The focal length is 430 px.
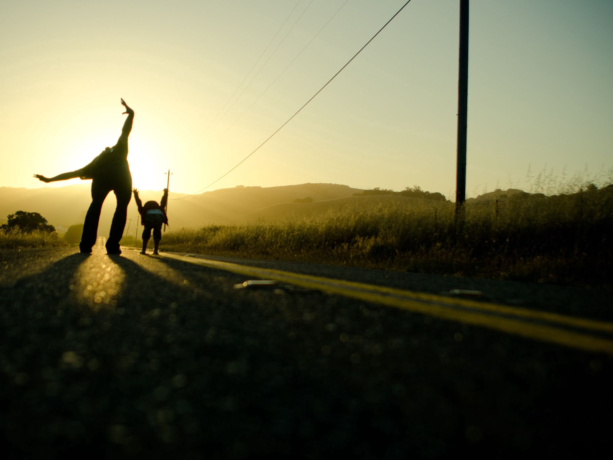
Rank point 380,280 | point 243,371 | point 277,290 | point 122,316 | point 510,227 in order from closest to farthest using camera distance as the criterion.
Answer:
point 243,371 < point 122,316 < point 277,290 < point 380,280 < point 510,227

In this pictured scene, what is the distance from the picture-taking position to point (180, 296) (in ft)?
8.96

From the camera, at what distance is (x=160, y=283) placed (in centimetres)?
341

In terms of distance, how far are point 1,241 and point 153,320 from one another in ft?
50.4

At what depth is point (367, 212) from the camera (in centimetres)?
1337

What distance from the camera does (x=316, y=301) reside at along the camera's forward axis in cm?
260

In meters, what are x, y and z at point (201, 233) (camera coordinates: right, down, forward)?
(-6.52, 0.19, 26.10)

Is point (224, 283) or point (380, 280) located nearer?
point (224, 283)

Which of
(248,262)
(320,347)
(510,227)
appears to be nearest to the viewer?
(320,347)

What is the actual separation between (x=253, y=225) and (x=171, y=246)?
9.67m

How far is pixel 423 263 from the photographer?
790cm

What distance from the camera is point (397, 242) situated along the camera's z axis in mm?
10434

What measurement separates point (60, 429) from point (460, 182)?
37.1 feet

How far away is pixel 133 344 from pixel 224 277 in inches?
96.4

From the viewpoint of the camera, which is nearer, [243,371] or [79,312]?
[243,371]

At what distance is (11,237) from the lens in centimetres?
1545

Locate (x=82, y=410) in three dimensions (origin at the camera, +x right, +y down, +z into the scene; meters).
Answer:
(-0.51, 0.41, 0.93)

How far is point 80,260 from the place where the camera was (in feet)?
20.0

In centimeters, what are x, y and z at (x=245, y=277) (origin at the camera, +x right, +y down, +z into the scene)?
(-59, 45, 407)

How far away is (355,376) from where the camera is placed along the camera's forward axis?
48.5 inches

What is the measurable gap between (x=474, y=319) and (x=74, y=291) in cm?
249

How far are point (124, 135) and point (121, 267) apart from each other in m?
5.14

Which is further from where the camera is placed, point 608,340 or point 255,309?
point 255,309
